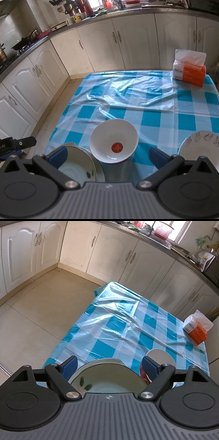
What distance separates the point at x=118, y=268 from the point at x=160, y=244? Measure in inches. Roughly is fine.
Answer: The 3D distance between the point at x=118, y=268 and the point at x=160, y=244 comes to 18 inches.
Estimate the extra distance from the camera to the point at x=106, y=256 compared with the point at x=30, y=351. Measure in inches. Roughly is fine.
Answer: The extra depth of the point at x=106, y=256 over the point at x=30, y=351 is 13 inches.
Compute the depth difference, the point at x=118, y=268 minus the point at x=131, y=237. Measure in inches. Roughly is fine.
Answer: Along the optical axis, the point at x=118, y=268 is offset behind the point at x=131, y=237 by 10 inches.
Which one's nearer, the point at x=160, y=244 or the point at x=166, y=241?
Answer: Between the point at x=160, y=244 and the point at x=166, y=241, the one closer to the camera is the point at x=160, y=244.
I want to know how far the point at x=177, y=231 is from the camera. Measure in inches. Roughly is fine.
Answer: The point at x=177, y=231 is at a depth of 40 inches.
Based on this photo, what's the distance between the point at x=106, y=256 and the point at x=166, y=241? Measure in inches. Roughly is fine.
Answer: The vector from the point at x=106, y=256 to the point at x=166, y=241 has a length of 29 inches.
